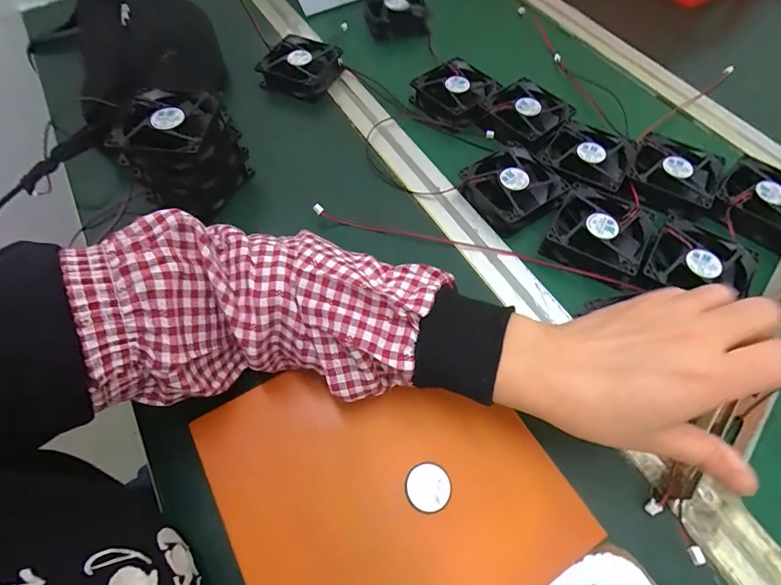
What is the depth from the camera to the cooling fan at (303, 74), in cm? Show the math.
Opposite edges: (263, 56), (336, 78)
True span parallel to the image plane ≈ 9.3 cm
Span in the image = √((336 − 263)² + (78 − 56)²) = 76 px
Focal length ≈ 410 px
Depth = focal length × true span / span in the image = 410 × 9.3 / 76 = 50.2 cm
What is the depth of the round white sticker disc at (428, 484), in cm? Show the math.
Opposite edges: (428, 462), (428, 514)
True span parallel to the image plane ≈ 3.3 cm
Span in the image = 514 − 462 = 52 px
Depth = focal length × true span / span in the image = 410 × 3.3 / 52 = 26.0 cm
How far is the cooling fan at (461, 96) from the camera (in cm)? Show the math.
Opposite edges: (415, 78), (474, 122)
True span parallel to the image plane ≈ 8.7 cm
Span in the image = √((474 − 415)² + (122 − 78)²) = 74 px
Depth = focal length × true span / span in the image = 410 × 8.7 / 74 = 48.2 cm
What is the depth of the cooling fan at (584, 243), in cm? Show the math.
Opposite edges: (554, 217), (646, 251)
True span parallel to the image plane ≈ 9.1 cm
Span in the image = √((646 − 554)² + (251 − 217)²) = 98 px
Depth = focal length × true span / span in the image = 410 × 9.1 / 98 = 38.1 cm
